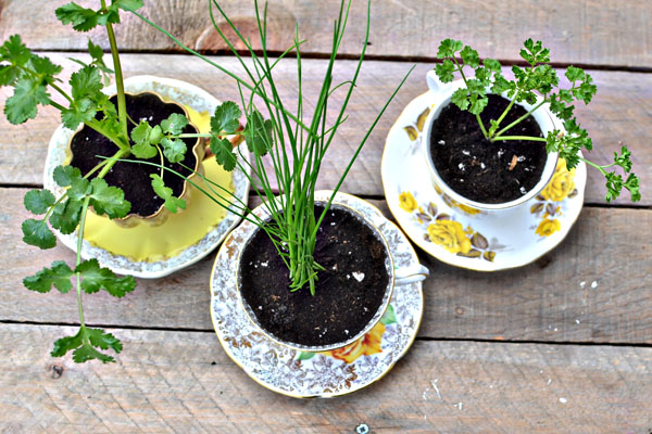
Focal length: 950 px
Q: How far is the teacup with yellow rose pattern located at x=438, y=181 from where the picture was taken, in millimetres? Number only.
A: 601
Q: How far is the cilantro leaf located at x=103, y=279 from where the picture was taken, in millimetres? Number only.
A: 525
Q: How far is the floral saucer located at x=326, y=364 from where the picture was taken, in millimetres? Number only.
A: 625
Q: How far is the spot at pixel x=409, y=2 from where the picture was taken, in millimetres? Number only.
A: 673
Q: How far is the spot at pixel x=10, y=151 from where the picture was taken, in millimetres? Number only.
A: 658
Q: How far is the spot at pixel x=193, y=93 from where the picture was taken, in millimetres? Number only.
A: 653
